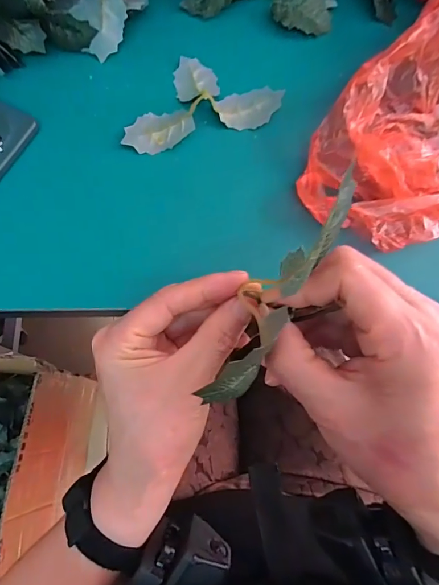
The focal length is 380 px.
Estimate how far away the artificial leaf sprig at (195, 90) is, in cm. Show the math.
Opposite edges: (124, 132), (284, 91)
Actual size ≈ 13.8 cm
Size in the image = √((284 - 124)² + (132 - 91)²) = 165 px
Distance = focal length · actual size / size in the image = 380 · 13.8 / 165 = 31.8 cm
